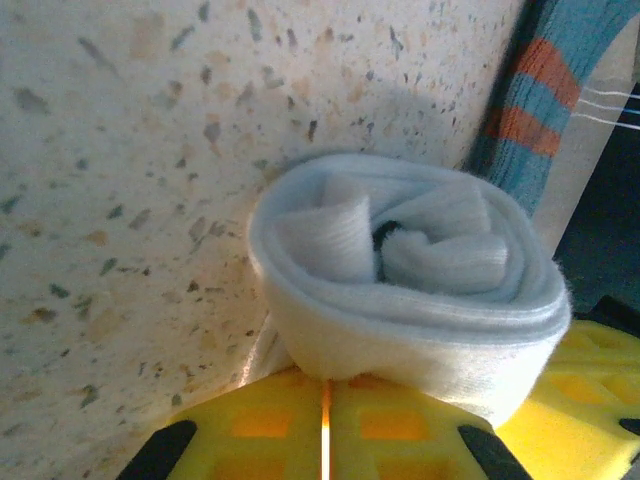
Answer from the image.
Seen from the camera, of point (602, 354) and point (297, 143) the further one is point (602, 354).
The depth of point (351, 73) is 69 mm.
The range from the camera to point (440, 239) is 81 mm.
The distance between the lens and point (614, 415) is 85 mm.
